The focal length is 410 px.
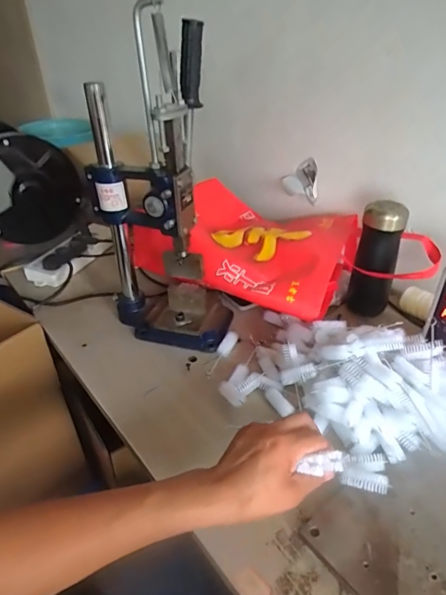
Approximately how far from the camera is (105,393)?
2.041 ft

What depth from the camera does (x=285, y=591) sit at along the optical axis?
380mm

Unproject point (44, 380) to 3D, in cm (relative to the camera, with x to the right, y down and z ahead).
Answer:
(-33.0, 15.4, 77.3)

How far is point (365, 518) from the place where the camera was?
0.426 m

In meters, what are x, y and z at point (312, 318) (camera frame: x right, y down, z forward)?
(0.142, 0.034, 0.638)

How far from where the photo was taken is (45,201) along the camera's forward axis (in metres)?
0.990

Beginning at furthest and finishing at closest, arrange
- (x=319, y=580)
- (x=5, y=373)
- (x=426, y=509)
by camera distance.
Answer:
(x=5, y=373) → (x=426, y=509) → (x=319, y=580)

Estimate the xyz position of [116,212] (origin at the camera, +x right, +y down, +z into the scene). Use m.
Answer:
(-0.162, -0.129, 0.640)

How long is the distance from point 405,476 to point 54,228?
0.904 m

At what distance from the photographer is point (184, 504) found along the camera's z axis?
0.375 m

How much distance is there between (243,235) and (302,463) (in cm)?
51.1

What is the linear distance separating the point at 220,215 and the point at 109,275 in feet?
0.971

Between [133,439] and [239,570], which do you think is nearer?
[239,570]

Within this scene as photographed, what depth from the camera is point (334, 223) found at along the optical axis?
849 mm

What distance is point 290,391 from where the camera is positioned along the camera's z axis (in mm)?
598

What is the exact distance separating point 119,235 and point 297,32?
0.514 meters

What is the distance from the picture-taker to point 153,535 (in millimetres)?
369

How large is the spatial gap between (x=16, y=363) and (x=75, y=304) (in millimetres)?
155

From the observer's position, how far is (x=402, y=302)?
2.502 feet

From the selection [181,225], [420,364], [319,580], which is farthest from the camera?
[181,225]

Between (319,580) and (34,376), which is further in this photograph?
(34,376)

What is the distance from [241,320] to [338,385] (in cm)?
27.9

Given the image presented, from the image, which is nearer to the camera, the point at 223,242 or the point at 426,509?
the point at 426,509
